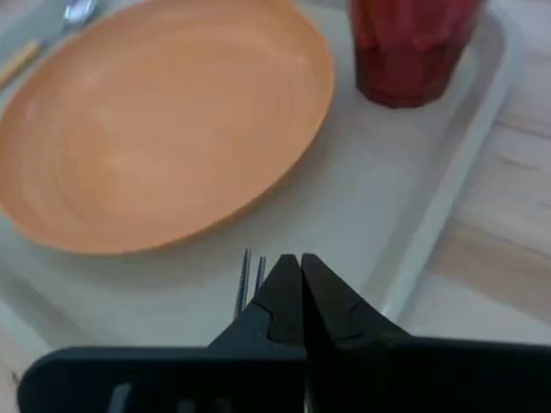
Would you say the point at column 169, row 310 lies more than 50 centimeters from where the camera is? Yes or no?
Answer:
no
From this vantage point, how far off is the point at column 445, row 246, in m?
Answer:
0.198 meters
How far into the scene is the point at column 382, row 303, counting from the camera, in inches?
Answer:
6.8 inches
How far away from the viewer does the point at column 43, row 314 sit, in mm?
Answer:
213 millimeters
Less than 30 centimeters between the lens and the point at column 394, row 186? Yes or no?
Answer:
yes
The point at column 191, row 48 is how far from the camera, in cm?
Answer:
31.5 centimeters
